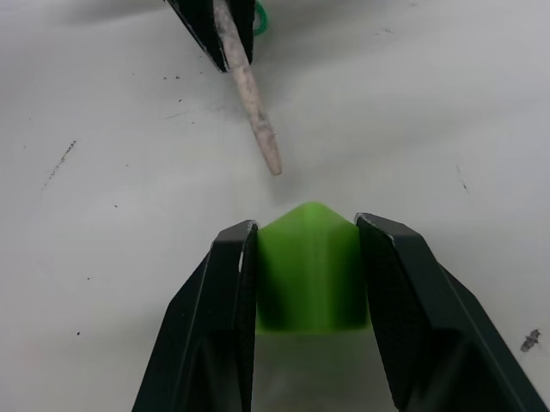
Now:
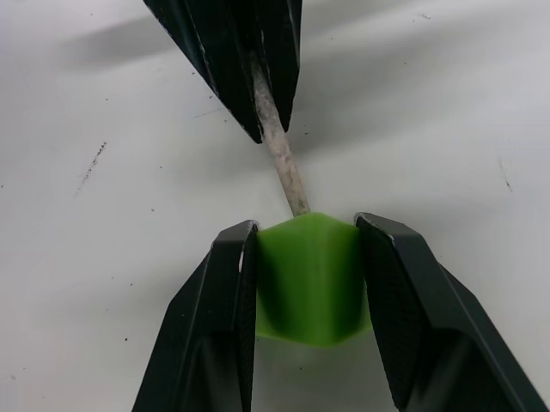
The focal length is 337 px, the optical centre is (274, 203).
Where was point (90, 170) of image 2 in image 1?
[58, 167]
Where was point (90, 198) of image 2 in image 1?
[55, 194]
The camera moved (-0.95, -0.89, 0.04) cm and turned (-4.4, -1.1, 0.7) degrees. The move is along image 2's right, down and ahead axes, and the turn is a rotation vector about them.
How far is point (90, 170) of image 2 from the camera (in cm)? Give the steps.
Same point in image 1: (58, 167)
Lens distortion: small
Without the rotation = (58, 167) rotated by (4.4, 1.1, -0.7) degrees = (64, 144)
Shift in x = 64 − 90 = -26 px
Pixels from centre = 64 − 274 = -210 px
Depth = (focal length × move right − pixels from centre × move ahead) / shift = (337 × (-0.95) − (-210) × 0.04) / (-26) = (-320.15 − (-8.4)) / (-26) = -311.75 / (-26) = 12.0 cm
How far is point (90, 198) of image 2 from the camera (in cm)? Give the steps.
Same point in image 1: (55, 194)
Lens distortion: small
Without the rotation = (55, 194) rotated by (4.4, 1.1, -0.7) degrees = (63, 171)
Shift in x = 63 − 90 = -27 px
Pixels from centre = 63 − 274 = -211 px
Depth = (focal length × move right − pixels from centre × move ahead) / shift = (337 × (-0.95) − (-211) × 0.04) / (-27) = (-320.15 − (-8.44)) / (-27) = -311.71 / (-27) = 11.5 cm
